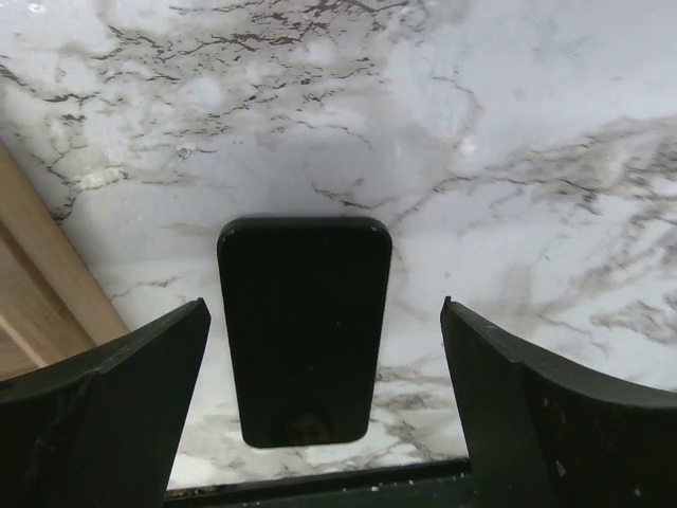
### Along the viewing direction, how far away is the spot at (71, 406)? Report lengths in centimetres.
Approx. 7.4 cm.

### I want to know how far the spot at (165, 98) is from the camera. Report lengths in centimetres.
Approx. 14.2 cm.

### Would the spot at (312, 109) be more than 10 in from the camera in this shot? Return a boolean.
False

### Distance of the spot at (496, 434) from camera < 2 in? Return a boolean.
False

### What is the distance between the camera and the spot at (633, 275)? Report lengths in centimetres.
Approx. 21.0 cm.

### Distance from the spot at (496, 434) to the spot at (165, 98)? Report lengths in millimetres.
Approx. 144 mm.

